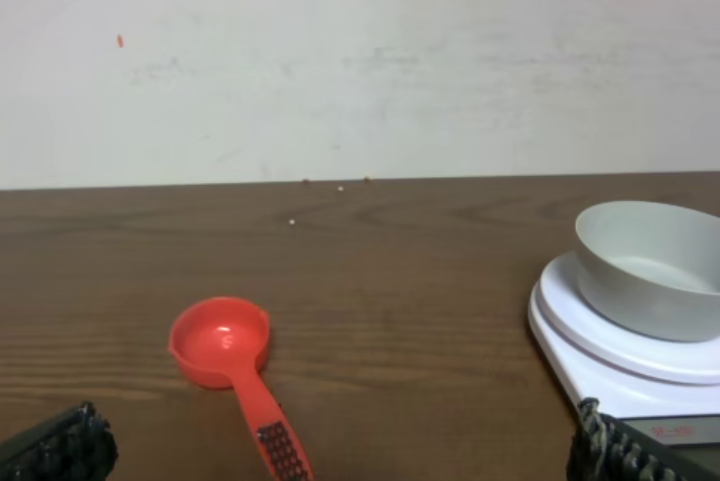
Should the jaws be shifted right to match up with the scale at [716, 395]?
A: No B: Yes
B
Fingertips: closer than 0.5 meters to the scoop at [219, 329]?
A: No B: Yes
B
What is the distance that the fingertips are from the bowl at [679, 270]?
A: 0.360 meters B: 0.946 meters C: 0.583 meters D: 0.222 meters
A
Quick check: fingertips to the scale at [716, 395], along the approach axis, how far?
A: 0.150 meters B: 0.037 meters C: 0.074 meters
A
